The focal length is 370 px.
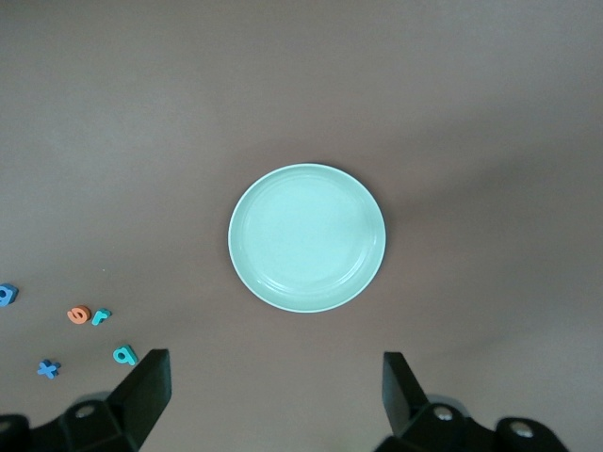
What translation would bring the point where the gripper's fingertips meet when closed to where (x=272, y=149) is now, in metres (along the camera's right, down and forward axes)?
(-0.028, -0.156, 0.286)

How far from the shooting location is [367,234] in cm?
47.3

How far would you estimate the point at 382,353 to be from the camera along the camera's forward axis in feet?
1.76

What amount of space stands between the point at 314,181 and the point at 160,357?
340 mm

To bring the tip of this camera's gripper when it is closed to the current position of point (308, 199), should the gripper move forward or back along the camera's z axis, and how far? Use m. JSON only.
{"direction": "forward", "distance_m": 0.301}

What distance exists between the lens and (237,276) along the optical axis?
0.50 metres

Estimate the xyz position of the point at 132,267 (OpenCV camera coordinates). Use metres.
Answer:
(-0.235, 0.055, 0.497)

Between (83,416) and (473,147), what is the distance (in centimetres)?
46.7

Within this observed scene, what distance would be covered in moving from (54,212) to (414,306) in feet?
1.65

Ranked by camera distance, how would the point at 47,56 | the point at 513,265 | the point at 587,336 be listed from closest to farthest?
the point at 47,56 < the point at 513,265 < the point at 587,336

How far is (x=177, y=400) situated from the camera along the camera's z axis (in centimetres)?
56.4

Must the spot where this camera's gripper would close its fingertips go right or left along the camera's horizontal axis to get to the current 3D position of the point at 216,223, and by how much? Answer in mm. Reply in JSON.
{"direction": "left", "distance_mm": 104}

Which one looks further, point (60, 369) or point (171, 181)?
point (60, 369)

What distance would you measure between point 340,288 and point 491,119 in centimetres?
28.4

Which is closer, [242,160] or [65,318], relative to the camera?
[242,160]

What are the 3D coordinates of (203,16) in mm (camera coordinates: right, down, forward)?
(-112, -237, 406)

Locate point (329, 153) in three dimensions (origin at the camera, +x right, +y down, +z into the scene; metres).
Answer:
(0.031, -0.091, 0.452)

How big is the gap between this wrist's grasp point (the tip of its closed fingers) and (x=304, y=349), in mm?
391

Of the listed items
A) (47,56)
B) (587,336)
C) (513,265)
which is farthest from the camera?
(587,336)

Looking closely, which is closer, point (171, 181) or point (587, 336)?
point (171, 181)

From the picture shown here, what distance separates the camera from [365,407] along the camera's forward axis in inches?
22.34

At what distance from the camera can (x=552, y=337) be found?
0.53 meters

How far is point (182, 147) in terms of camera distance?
0.45 meters

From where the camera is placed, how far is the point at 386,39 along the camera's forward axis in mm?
414

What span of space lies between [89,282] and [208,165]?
242mm

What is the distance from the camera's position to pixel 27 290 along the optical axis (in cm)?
50.6
